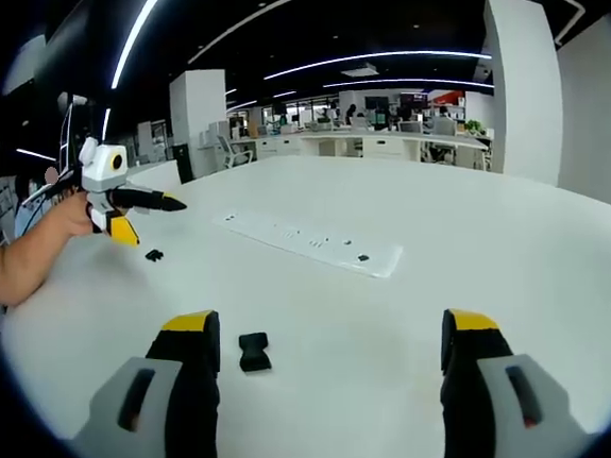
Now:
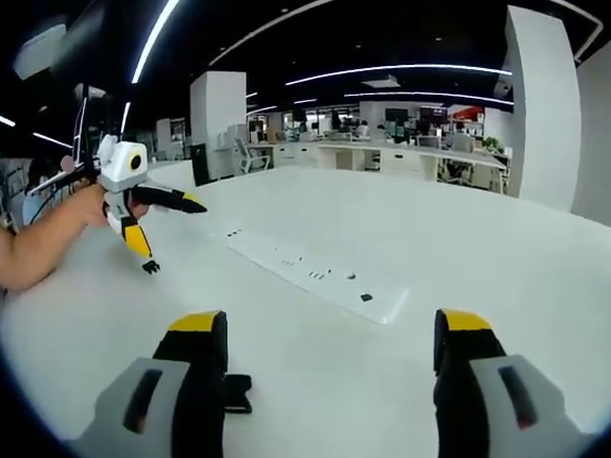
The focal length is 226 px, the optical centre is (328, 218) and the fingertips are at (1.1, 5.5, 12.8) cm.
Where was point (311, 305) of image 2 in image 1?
[314, 268]
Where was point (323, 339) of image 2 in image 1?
[328, 294]
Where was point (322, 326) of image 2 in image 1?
[326, 284]
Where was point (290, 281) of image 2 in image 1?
[290, 250]
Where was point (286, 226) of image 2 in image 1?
[281, 207]
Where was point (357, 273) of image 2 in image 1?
[353, 239]
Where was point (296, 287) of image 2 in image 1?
[297, 255]
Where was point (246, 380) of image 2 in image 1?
[263, 337]
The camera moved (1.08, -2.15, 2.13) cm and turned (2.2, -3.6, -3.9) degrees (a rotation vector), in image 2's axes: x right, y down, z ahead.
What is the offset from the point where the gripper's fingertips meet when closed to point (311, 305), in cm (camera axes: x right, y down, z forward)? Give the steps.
In image 1: (314, 268)
Lens distortion: too large to triangulate
Depth by eye ≈ 18.8 cm
Right of the camera ≈ -1.4 cm
Down from the camera ≈ 7.6 cm
From the fingertips = (right, down, depth) − fingertips = (-1.4, 7.6, 18.8) − (1.1, 5.5, 12.8) = (-2.5, 2.1, 6.0) cm
Between the fingers? no
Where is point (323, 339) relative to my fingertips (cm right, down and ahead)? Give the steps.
In image 1: (328, 294)
Lens distortion: too large to triangulate
Depth by eye ≈ 15.2 cm
Right of the camera ≈ -0.3 cm
Down from the camera ≈ 9.1 cm
From the fingertips = (right, down, depth) − fingertips = (-0.3, 9.1, 15.2) − (1.1, 5.5, 12.8) = (-1.4, 3.6, 2.4) cm
Between the fingers? no
